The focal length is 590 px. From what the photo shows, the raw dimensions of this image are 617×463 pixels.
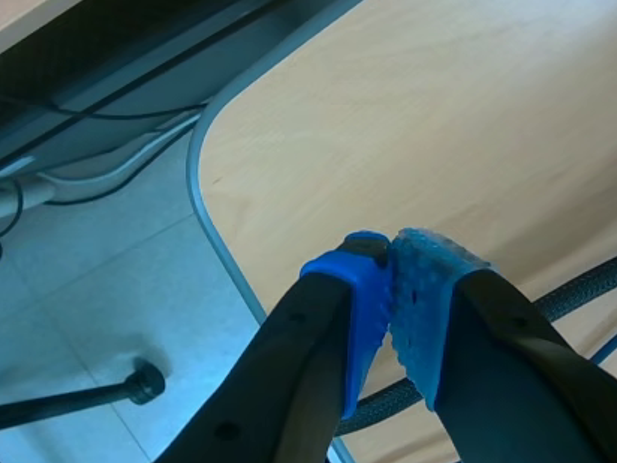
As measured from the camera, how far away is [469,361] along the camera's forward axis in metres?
0.097

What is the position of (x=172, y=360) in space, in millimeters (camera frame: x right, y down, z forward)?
(-261, 250, 1151)

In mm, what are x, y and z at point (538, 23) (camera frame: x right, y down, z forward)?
(108, -98, 271)

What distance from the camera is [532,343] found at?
0.083 meters

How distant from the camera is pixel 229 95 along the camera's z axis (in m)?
0.297

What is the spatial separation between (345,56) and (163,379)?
1.004 m

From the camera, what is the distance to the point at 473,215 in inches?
11.63

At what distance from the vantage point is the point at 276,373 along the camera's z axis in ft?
0.258

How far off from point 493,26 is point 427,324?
0.679 feet

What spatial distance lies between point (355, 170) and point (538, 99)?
0.311ft

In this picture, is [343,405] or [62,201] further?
[62,201]

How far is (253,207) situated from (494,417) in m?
0.229

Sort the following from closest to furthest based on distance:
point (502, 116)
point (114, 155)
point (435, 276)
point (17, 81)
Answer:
point (435, 276), point (502, 116), point (17, 81), point (114, 155)

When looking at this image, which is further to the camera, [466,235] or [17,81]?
[17,81]

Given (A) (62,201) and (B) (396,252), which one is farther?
(A) (62,201)

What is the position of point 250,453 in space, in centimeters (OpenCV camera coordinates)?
(-0.6, 2.4, 6.5)

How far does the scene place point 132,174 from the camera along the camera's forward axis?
1.062 metres

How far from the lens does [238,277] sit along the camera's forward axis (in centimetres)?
31.8

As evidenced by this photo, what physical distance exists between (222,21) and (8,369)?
99.5 cm

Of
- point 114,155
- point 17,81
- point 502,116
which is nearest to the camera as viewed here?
point 502,116

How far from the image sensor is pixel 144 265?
1.105 m

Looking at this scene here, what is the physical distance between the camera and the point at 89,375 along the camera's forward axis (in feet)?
3.870

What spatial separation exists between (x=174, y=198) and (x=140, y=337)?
288 millimetres
